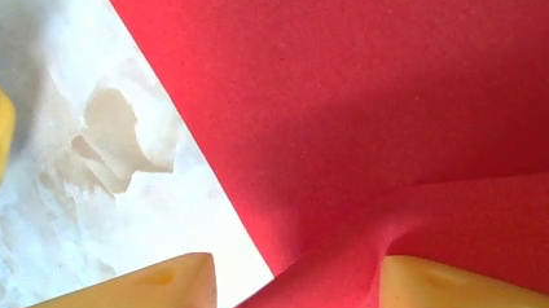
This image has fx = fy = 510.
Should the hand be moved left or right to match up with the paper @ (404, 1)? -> right
